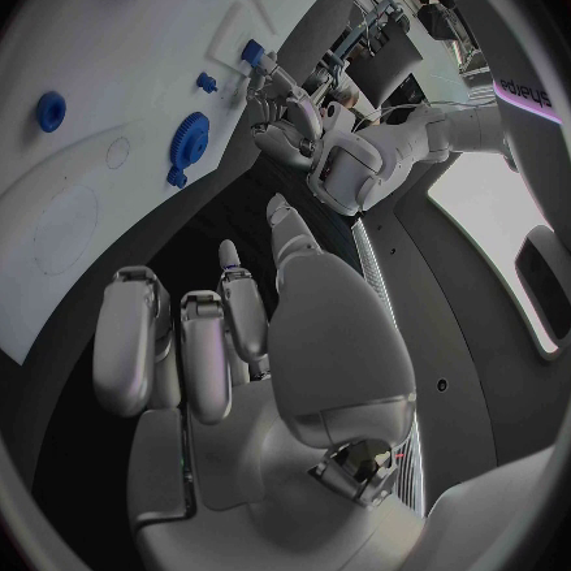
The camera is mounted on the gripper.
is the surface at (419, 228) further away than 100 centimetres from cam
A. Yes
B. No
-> A
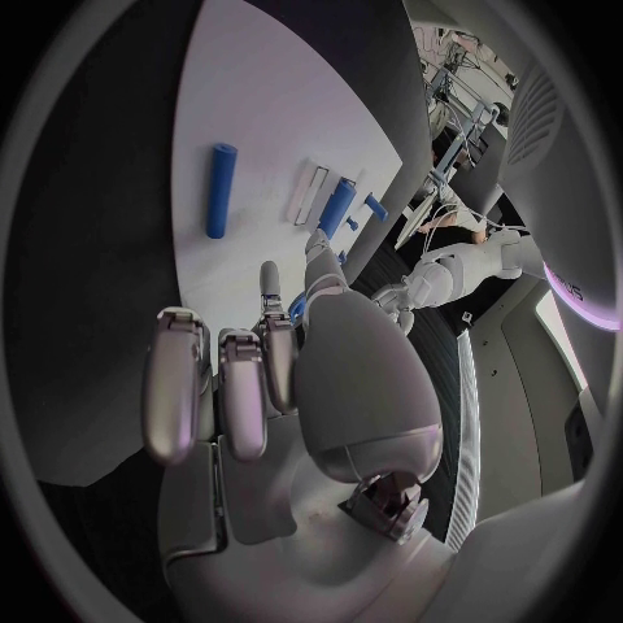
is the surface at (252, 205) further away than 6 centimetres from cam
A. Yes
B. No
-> A
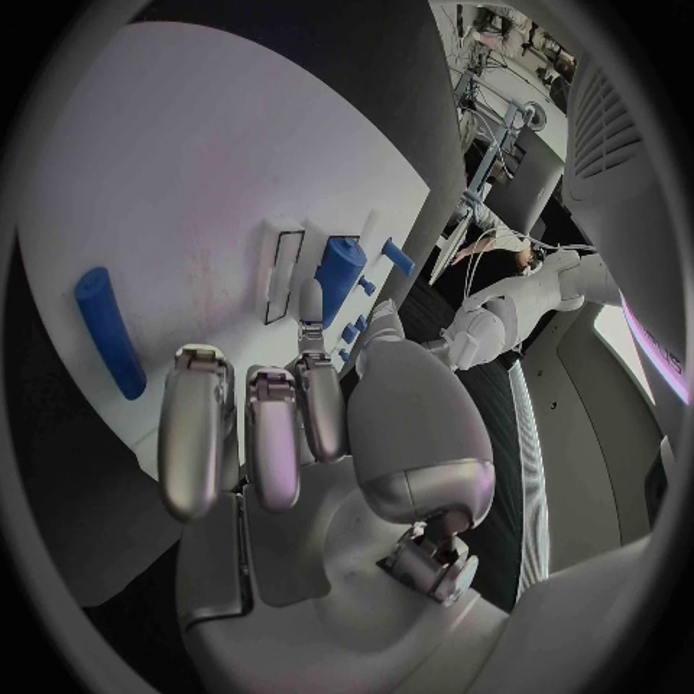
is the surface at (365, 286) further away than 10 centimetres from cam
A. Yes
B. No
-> A
